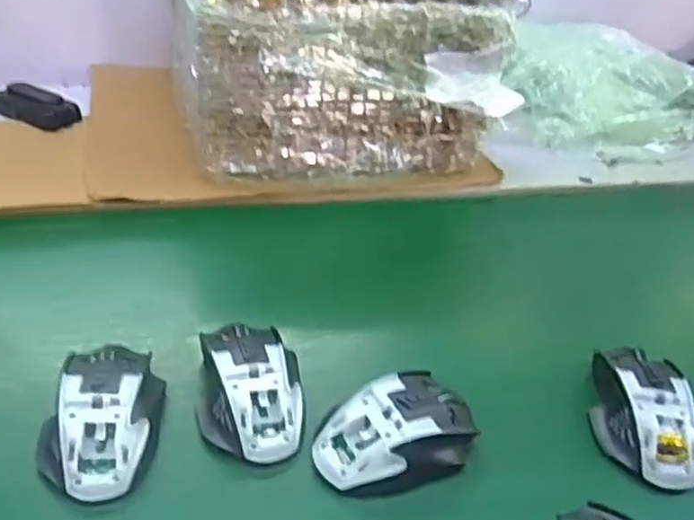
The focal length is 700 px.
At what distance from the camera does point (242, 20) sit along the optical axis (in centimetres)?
60.8

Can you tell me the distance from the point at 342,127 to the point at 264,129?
3.11 inches

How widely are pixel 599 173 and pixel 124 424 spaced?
634mm

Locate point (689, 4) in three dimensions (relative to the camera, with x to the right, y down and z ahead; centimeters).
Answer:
(52.4, -39.6, 112.3)

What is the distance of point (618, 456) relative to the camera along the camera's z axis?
51.8cm

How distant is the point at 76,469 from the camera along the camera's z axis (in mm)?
433

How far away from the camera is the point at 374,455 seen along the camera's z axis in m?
0.467

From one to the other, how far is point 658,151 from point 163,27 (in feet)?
2.097

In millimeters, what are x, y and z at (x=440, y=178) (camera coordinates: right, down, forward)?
(99, -88, 764)

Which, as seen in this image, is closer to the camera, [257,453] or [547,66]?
[257,453]

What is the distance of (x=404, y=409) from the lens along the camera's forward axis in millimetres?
478

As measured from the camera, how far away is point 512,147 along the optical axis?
0.892 meters

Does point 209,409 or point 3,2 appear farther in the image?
point 3,2

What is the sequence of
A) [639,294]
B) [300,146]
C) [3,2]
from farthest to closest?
1. [639,294]
2. [3,2]
3. [300,146]

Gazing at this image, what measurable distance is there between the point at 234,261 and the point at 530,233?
1.766ft

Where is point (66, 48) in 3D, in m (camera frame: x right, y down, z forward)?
(-0.349, -0.263, 0.836)

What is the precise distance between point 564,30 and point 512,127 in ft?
0.521

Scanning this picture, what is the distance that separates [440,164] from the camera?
2.500 feet

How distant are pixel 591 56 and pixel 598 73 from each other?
0.120ft

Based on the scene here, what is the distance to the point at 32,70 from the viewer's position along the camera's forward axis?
844mm

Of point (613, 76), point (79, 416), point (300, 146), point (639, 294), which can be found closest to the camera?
point (79, 416)

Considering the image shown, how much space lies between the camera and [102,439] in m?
0.445

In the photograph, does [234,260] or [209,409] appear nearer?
[209,409]
